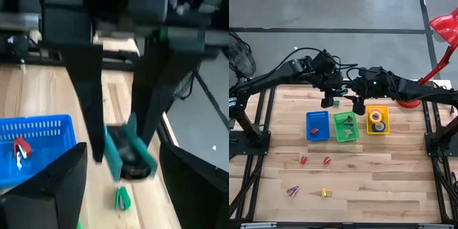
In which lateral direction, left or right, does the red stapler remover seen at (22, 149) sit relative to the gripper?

left

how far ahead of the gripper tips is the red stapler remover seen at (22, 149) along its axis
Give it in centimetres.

~22.6 cm

